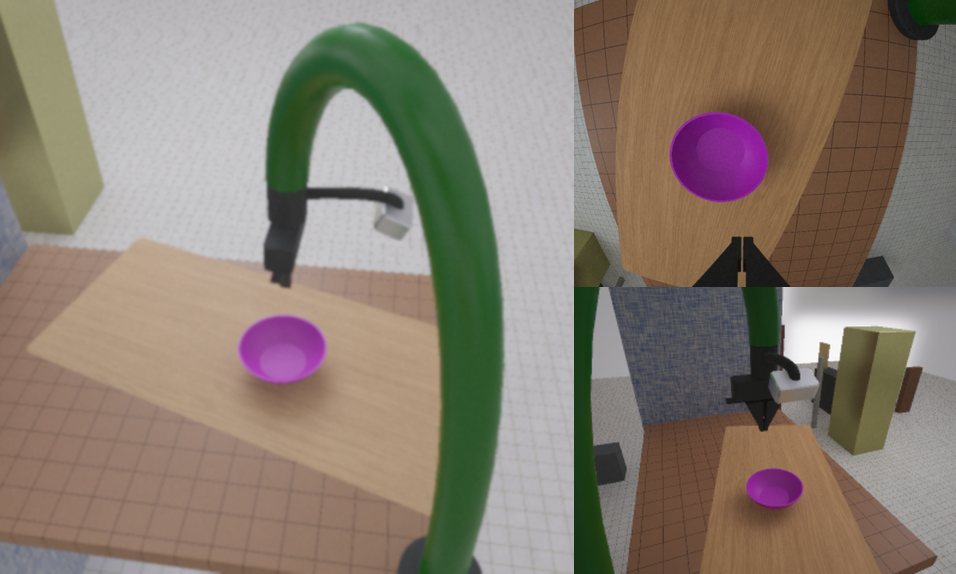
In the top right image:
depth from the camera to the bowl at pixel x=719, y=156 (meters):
0.315
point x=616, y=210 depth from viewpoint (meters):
0.345
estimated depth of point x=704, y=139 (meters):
0.304
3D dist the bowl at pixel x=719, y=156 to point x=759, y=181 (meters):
0.067
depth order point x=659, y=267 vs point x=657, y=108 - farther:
point x=659, y=267
